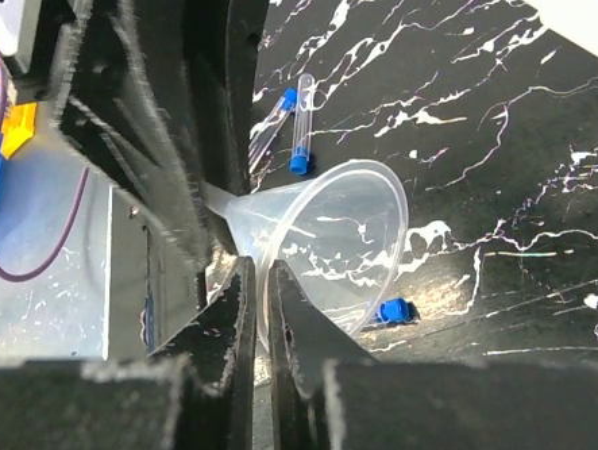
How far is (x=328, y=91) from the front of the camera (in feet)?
1.359

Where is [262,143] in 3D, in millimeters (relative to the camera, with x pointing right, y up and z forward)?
(-31, 68, 441)

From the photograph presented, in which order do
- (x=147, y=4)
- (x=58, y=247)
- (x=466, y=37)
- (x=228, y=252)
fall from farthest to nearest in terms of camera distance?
(x=58, y=247) → (x=466, y=37) → (x=228, y=252) → (x=147, y=4)

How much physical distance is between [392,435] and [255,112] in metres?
0.444

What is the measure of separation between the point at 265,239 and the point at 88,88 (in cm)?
8.3

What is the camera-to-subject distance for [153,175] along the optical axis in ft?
0.618

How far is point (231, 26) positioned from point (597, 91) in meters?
0.217

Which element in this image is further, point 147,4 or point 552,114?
point 552,114

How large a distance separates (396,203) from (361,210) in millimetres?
11

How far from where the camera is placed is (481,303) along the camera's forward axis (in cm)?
29.3

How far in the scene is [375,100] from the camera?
1.252 feet

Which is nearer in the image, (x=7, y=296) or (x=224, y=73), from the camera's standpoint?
(x=224, y=73)

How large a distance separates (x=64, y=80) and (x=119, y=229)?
381 mm

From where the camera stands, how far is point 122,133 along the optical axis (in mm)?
182

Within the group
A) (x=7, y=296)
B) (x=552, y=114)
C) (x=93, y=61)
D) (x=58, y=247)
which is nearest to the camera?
(x=93, y=61)

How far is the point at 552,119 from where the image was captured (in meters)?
0.299

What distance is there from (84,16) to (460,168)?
0.238 m

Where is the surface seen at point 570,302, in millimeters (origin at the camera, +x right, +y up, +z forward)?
(133, -37, 267)

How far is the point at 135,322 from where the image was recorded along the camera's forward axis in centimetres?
47.0

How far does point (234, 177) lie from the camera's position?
0.631ft

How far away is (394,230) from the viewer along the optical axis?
0.168m

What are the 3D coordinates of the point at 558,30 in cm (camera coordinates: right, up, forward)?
(9.8, 7.4, 20.2)

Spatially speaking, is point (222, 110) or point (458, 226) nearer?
point (222, 110)
